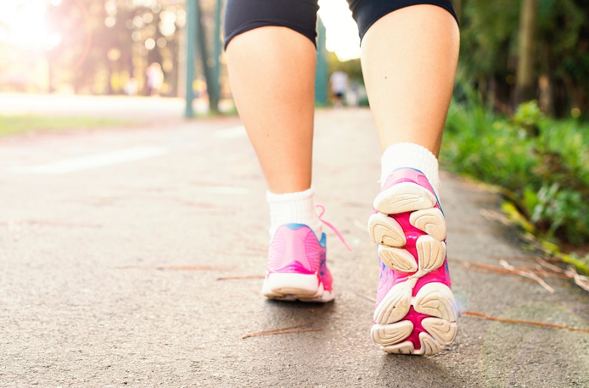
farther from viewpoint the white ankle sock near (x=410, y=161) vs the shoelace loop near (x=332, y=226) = shoelace loop
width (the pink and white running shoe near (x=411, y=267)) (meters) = 0.08
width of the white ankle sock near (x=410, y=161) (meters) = 0.07
